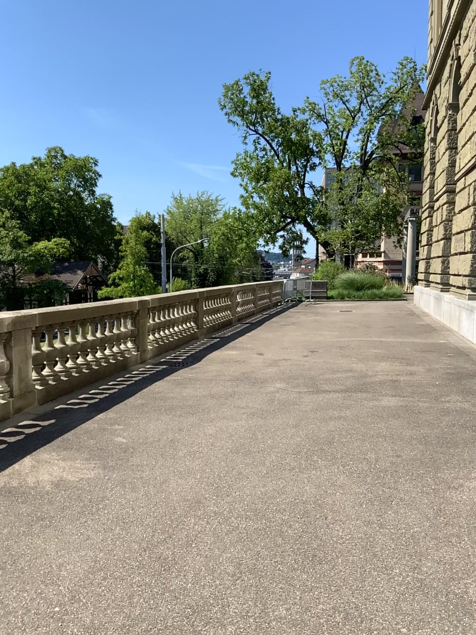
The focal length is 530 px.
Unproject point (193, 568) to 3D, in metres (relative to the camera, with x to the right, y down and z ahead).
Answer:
(-0.21, 1.26, 2.61)

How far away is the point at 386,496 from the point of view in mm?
3395

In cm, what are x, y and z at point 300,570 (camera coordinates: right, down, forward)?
(31, 126, 257)

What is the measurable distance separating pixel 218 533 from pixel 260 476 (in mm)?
846

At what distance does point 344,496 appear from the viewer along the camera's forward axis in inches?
135

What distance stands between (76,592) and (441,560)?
1.77 m

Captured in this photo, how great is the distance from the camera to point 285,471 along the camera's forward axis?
386 centimetres

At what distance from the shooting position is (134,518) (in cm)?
317

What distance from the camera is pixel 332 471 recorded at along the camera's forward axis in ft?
12.6

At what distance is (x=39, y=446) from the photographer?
15.4 ft

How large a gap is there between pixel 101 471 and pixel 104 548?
115cm

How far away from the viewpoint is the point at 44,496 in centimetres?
355

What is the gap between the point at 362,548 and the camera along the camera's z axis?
2777mm

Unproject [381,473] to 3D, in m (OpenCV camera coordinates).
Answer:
(1.03, 1.16, 3.77)

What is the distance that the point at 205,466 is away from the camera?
13.0ft
